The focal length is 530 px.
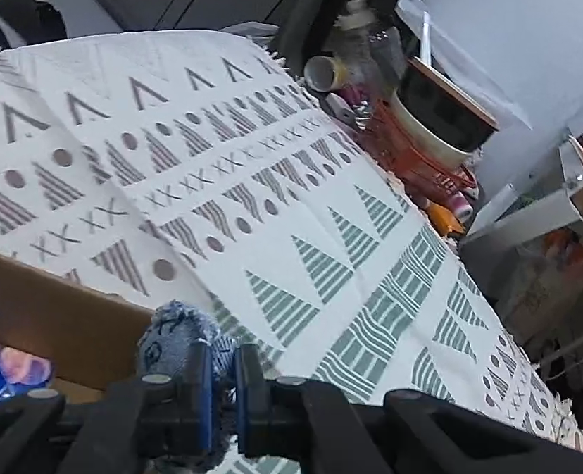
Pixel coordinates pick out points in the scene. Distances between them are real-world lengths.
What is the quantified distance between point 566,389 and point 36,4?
1.597m

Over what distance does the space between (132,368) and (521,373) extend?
0.551 m

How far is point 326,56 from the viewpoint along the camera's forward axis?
0.848m

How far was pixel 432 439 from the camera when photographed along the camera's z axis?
7.9 centimetres

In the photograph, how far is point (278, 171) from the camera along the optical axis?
55.7cm

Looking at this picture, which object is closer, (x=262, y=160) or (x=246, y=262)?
(x=246, y=262)

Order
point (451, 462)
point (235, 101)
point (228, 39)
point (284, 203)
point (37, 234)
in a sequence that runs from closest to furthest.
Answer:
point (451, 462)
point (37, 234)
point (284, 203)
point (235, 101)
point (228, 39)

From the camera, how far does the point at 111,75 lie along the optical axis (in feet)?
1.578

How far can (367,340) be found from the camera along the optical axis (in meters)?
0.488

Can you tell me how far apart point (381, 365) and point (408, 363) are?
0.044m

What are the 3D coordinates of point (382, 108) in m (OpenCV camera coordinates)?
(0.132, -0.181, 0.726)

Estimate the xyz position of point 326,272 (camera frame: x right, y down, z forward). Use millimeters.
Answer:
(34, 34, 511)

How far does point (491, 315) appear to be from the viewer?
67.4 cm

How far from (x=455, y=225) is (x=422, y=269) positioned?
17.2 centimetres

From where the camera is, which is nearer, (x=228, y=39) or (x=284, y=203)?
(x=284, y=203)

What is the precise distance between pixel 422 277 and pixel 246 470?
0.362 meters

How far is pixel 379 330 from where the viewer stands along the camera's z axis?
1.670 feet

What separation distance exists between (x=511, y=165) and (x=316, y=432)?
3.630 ft

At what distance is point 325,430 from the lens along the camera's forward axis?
3.29 inches

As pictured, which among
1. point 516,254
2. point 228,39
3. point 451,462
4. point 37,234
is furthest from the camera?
point 516,254

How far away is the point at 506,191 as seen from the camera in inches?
41.11

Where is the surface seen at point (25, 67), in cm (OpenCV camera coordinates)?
(-23.6, -15.5, 41.2)

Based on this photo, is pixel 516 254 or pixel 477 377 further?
pixel 516 254
